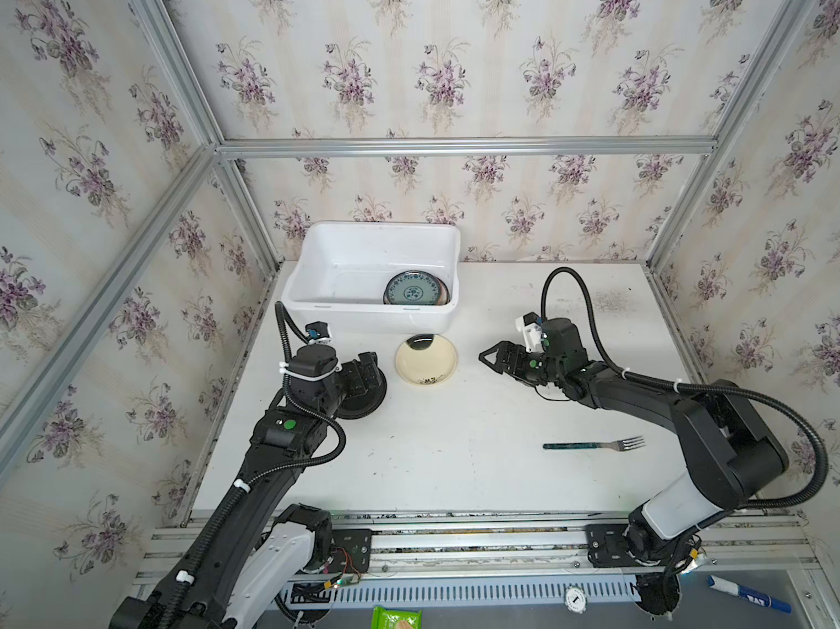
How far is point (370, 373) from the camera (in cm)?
72.5
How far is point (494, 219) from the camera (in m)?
1.20
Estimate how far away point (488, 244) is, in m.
1.25
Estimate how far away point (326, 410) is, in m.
0.61
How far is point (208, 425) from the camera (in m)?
0.94
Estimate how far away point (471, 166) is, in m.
1.08
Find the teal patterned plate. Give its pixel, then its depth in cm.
(409, 287), 111.6 cm
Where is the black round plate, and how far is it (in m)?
(369, 398), 0.934 m
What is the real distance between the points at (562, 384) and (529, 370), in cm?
10.1
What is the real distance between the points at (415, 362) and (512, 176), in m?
0.56
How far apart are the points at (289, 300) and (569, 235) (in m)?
0.82
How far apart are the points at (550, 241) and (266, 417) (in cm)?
95.1
